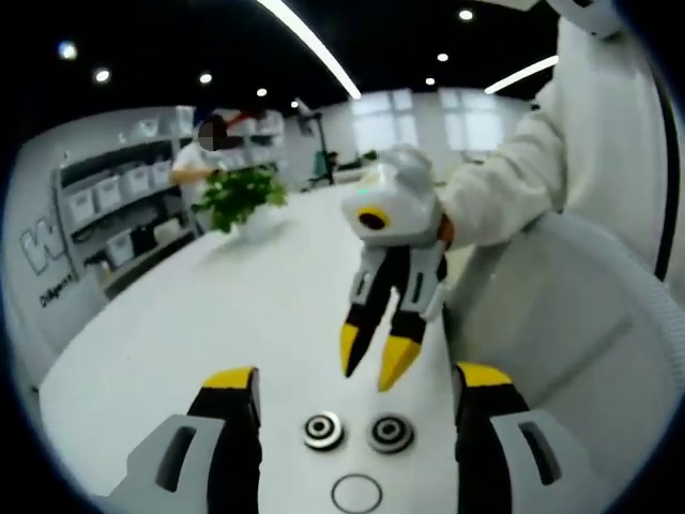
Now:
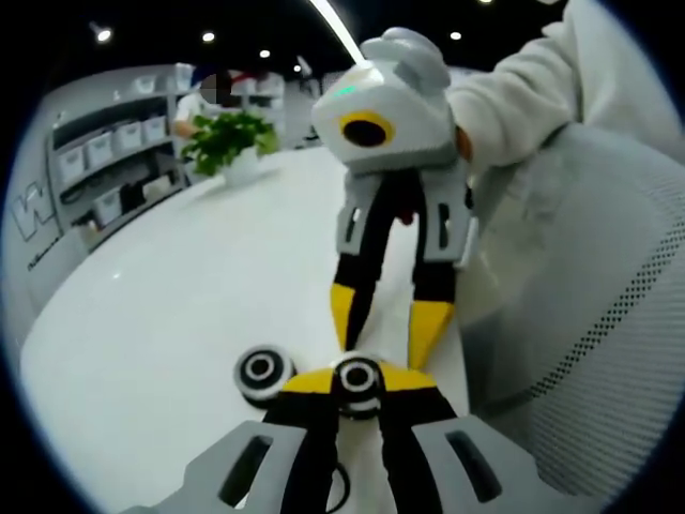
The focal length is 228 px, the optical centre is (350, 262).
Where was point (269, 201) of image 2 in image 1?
[289, 265]
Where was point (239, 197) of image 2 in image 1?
[258, 257]
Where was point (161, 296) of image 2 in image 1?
[209, 364]
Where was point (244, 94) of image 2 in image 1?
[245, 135]
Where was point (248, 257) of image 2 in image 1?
[285, 330]
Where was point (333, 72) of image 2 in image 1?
[329, 105]
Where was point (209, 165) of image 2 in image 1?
[224, 222]
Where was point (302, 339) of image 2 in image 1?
[344, 401]
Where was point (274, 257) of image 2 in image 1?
[308, 330]
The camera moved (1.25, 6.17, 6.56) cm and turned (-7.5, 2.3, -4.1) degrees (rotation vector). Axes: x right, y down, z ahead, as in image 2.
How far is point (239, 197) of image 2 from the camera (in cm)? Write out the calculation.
In image 1: (258, 257)
Lens distortion: too large to triangulate
Depth ≈ 57.8 cm
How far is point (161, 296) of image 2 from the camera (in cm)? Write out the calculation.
In image 1: (209, 364)
Lens distortion: too large to triangulate
Depth ≈ 22.8 cm
